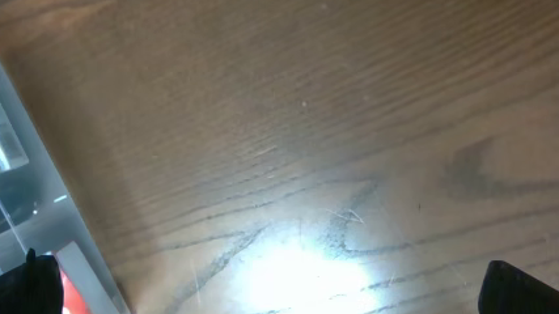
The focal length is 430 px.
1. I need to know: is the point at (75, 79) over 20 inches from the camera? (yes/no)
no
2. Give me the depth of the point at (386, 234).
11.4 inches
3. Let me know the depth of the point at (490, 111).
10.6 inches
